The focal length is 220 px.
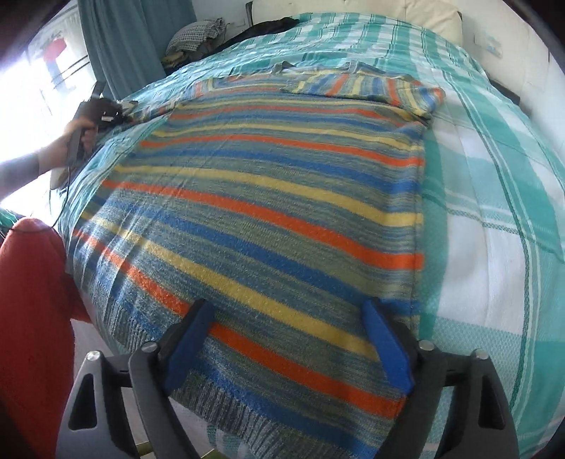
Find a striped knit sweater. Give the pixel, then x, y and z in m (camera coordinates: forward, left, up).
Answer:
(268, 197), at (0.141, 0.011, 0.029)

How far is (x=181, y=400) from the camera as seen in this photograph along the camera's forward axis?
8.6 cm

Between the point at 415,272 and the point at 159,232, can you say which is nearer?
the point at 415,272

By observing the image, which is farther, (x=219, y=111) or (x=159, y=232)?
(x=219, y=111)

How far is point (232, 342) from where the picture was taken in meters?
0.098

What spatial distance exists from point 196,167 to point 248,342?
0.511 feet

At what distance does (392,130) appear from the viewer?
166 mm

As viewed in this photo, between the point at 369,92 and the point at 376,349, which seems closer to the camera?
the point at 376,349

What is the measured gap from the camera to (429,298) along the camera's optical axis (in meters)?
0.094

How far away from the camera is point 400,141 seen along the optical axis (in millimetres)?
154

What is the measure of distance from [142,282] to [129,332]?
0.038 metres

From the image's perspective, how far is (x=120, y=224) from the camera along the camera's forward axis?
16.6 cm

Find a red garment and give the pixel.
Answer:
[31, 317]

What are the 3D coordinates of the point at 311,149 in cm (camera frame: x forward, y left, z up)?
(16.3, -2.2, 7.5)

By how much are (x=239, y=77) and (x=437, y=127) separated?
0.394 m

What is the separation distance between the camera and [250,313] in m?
0.105

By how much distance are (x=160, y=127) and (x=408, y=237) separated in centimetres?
35.8

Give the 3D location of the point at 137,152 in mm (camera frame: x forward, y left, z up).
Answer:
(241, 213, 129)

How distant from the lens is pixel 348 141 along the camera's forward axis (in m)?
0.162
